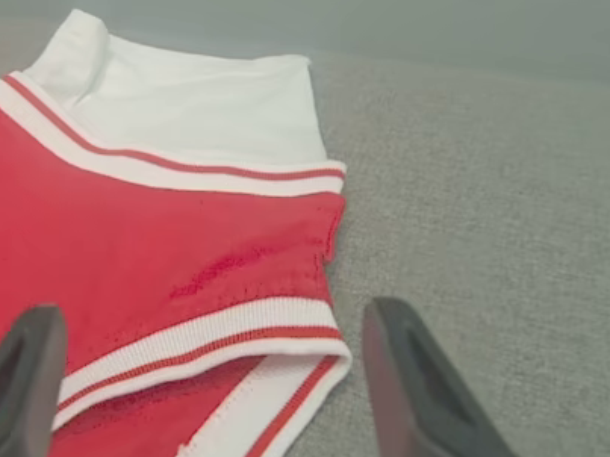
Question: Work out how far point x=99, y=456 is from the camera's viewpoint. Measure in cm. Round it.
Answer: ~19cm.

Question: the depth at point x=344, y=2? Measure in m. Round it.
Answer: ~0.62m.

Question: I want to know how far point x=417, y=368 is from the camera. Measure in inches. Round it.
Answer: ~4in.

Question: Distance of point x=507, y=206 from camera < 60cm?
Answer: Yes.

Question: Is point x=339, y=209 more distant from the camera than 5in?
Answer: Yes.

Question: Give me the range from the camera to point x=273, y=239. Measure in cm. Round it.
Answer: ~23cm.

